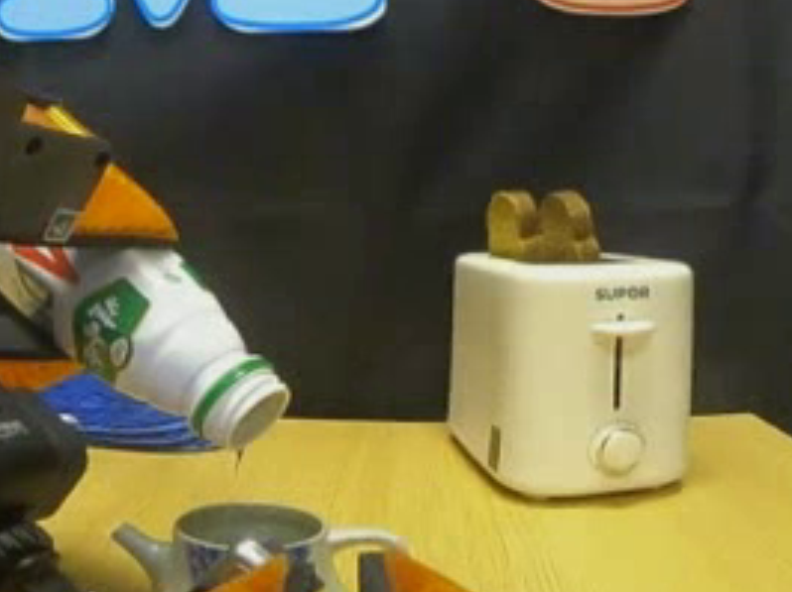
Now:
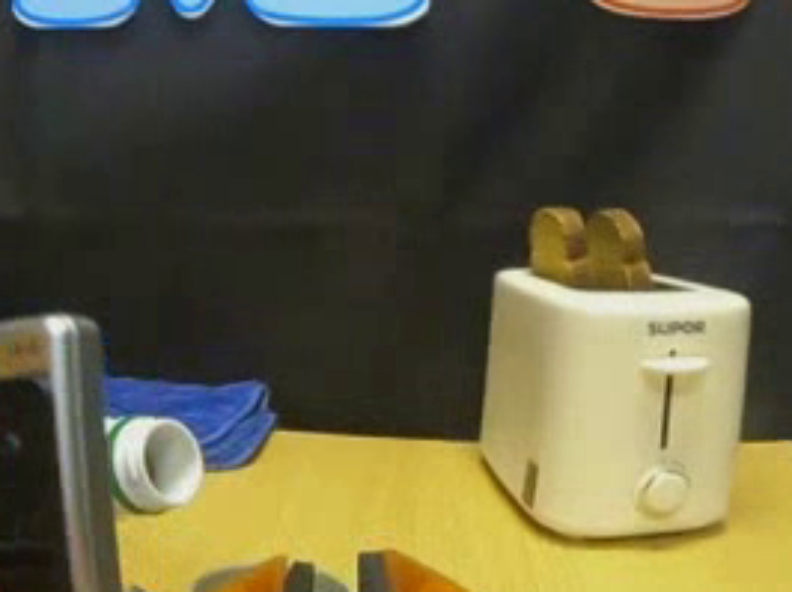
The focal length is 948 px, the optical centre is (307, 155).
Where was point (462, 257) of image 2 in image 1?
[424, 247]
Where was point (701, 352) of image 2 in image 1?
[647, 315]
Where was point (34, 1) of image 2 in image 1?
[13, 15]
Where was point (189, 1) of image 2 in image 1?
[159, 12]
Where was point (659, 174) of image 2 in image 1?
[611, 163]
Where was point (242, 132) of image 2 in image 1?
[211, 133]
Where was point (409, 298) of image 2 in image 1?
[374, 290]
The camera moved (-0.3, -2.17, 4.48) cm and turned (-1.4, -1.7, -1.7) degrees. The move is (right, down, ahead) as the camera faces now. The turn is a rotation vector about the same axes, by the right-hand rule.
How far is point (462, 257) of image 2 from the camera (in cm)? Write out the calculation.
Match in image 1: (424, 247)
Lens distortion: too large to triangulate
Depth by eye ~ 75.4 cm
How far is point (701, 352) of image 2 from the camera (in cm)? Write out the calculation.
Match in image 1: (647, 315)
Lens distortion: too large to triangulate
Depth by eye ~ 48.7 cm
